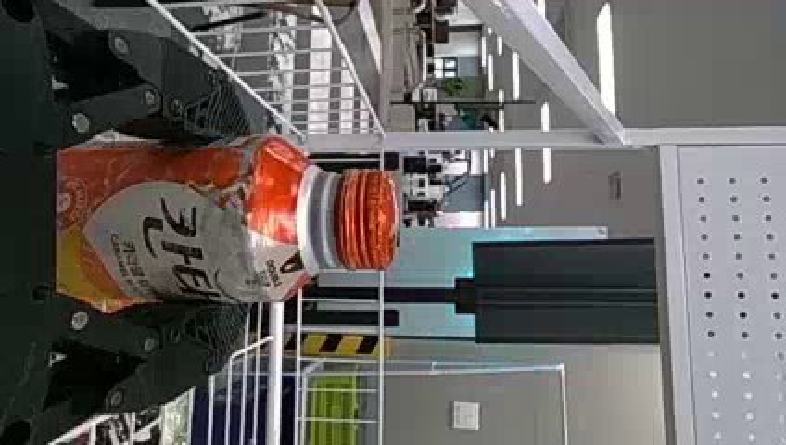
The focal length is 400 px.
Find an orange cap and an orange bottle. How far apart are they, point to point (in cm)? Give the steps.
Orange cap: pixel (367, 219), depth ~ 13.5 cm
Orange bottle: pixel (162, 223), depth ~ 13.1 cm
Difference across the image ~ 6.8 cm
Depth difference = 13.5 - 13.1 = 0.4 cm
Distance = sqrt(difference across the image**2 + depth difference**2) = sqrt(6.8**2 + 0.4**2) = 6.8 cm
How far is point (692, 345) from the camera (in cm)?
32.9
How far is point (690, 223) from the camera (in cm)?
33.9
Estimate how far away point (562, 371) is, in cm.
175.4
